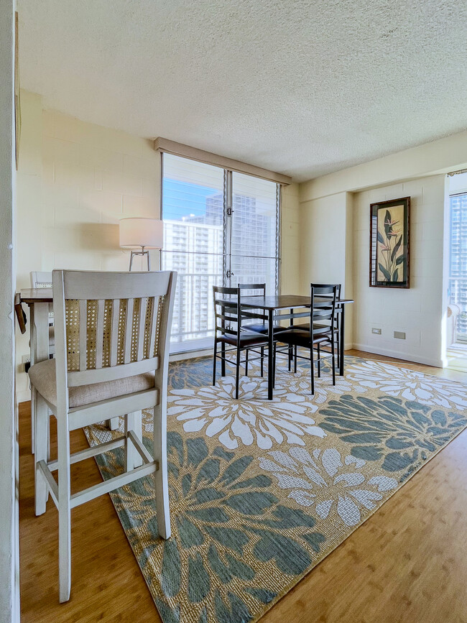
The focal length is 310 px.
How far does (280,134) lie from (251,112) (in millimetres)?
567

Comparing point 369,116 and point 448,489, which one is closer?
point 448,489

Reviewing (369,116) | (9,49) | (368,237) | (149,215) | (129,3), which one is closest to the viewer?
(9,49)

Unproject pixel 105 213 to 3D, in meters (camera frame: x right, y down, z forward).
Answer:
(-1.35, -1.03, 3.25)

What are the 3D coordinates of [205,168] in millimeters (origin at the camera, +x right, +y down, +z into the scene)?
(-366, -1844, 3953)

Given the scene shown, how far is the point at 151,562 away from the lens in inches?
42.7

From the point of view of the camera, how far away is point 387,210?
411 cm

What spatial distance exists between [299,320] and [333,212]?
5.81 ft

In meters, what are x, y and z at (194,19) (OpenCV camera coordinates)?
(-0.24, -1.77, 1.86)

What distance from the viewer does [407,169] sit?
3744 millimetres

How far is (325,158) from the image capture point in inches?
159

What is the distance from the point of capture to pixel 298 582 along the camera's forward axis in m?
1.03

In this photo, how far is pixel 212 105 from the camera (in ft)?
9.19

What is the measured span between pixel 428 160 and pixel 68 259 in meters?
4.12

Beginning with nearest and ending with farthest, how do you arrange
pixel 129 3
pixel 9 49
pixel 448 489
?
1. pixel 9 49
2. pixel 448 489
3. pixel 129 3

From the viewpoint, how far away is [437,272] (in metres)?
3.67

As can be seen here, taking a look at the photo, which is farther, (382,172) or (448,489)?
(382,172)

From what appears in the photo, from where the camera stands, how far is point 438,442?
191 centimetres

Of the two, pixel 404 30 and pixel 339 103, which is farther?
pixel 339 103

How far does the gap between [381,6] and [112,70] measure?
1.86 m

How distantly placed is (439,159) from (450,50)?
5.24 feet

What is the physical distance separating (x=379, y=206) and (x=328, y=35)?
2.65 metres

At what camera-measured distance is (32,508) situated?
1359 millimetres
